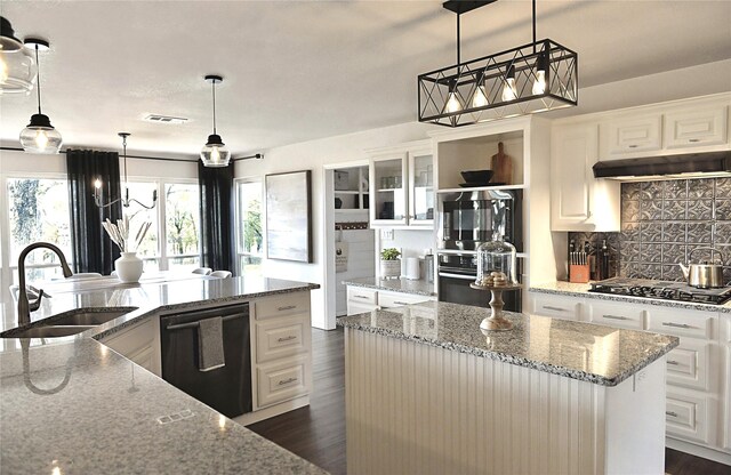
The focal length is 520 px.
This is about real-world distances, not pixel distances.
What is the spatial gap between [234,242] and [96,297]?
479 cm

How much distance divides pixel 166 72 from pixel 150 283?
6.50ft

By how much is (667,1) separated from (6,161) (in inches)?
272

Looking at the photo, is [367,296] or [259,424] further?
[367,296]

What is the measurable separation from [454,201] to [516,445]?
95.9 inches

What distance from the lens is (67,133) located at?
5.65 m

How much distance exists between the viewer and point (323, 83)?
374 cm

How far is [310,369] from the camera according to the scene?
3875 millimetres

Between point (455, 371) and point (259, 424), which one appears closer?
point (455, 371)

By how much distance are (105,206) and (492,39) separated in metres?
5.63

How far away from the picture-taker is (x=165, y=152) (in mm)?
7430

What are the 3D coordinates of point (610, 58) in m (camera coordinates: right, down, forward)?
(1.54, -1.12, 3.24)

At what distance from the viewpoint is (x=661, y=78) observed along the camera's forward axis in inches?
142

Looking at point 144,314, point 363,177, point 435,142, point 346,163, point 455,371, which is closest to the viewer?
point 455,371

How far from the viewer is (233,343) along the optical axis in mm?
3430

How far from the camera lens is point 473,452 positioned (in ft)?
6.99

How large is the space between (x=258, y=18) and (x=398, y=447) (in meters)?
2.15

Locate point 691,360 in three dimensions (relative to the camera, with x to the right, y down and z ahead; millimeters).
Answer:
(1891, 712, 3000)

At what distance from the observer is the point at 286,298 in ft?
12.2

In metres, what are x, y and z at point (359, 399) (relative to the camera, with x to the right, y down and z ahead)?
(-0.03, 0.80, 2.57)

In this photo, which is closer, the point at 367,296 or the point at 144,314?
the point at 144,314

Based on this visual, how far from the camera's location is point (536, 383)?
193 centimetres

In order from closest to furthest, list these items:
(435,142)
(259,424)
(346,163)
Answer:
(259,424) → (435,142) → (346,163)
